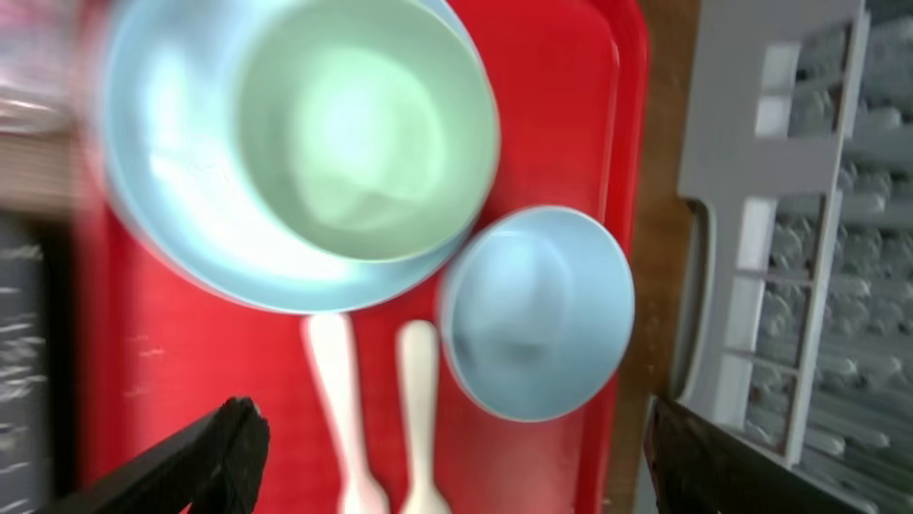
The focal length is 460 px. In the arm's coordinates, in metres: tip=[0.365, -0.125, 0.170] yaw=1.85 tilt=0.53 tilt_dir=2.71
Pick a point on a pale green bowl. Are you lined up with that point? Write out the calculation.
Pale green bowl: pixel (358, 143)
Where the gripper would land: (347, 303)
Gap right in the image ~ 0.008 m
Gap up in the image ~ 0.085 m
Image right, in the arm's axes = (cos(yaw), sin(yaw)) = (cos(1.85), sin(1.85)) = (-0.276, 0.961)
Image up, in the arm's axes = (-sin(yaw), cos(yaw)) = (-0.961, -0.276)
Move = gap right * image right + gap up * image up = 0.008 * (-0.276, 0.961) + 0.085 * (-0.961, -0.276) = (-0.084, -0.016) m
Target = tip + move = (0.365, -0.125) + (-0.084, -0.016) = (0.281, -0.141) m
Length of the move = sqrt((-0.084)**2 + (-0.016)**2) = 0.086 m
Lined up (within 0.02 m)? 0.086 >= 0.02, so no
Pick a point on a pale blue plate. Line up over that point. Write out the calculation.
Pale blue plate: pixel (173, 213)
Where the gripper would land: (347, 303)
Gap right in the image ~ -0.080 m
Gap up in the image ~ 0.046 m
Image right, in the arm's axes = (cos(yaw), sin(yaw)) = (cos(1.85), sin(1.85)) = (-0.276, 0.961)
Image up, in the arm's axes = (-sin(yaw), cos(yaw)) = (-0.961, -0.276)
Move = gap right * image right + gap up * image up = -0.080 * (-0.276, 0.961) + 0.046 * (-0.961, -0.276) = (-0.022, -0.090) m
Target = tip + move = (0.365, -0.125) + (-0.022, -0.090) = (0.343, -0.215) m
Length of the move = sqrt((-0.022)**2 + (-0.090)**2) = 0.093 m
Lined up already (within 0.02 m)? 0.093 >= 0.02, so no
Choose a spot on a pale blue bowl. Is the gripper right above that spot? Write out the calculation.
Pale blue bowl: pixel (538, 311)
Where the gripper would land: (347, 303)
Gap right in the image ~ 0.123 m
Gap up in the image ~ -0.013 m
Image right, in the arm's axes = (cos(yaw), sin(yaw)) = (cos(1.85), sin(1.85)) = (-0.276, 0.961)
Image up, in the arm's axes = (-sin(yaw), cos(yaw)) = (-0.961, -0.276)
Move = gap right * image right + gap up * image up = 0.123 * (-0.276, 0.961) + (-0.013) * (-0.961, -0.276) = (-0.021, 0.122) m
Target = tip + move = (0.365, -0.125) + (-0.021, 0.122) = (0.344, -0.003) m
Length of the move = sqrt((-0.021)**2 + 0.122**2) = 0.124 m
Lined up (within 0.02 m)? 0.124 >= 0.02, so no
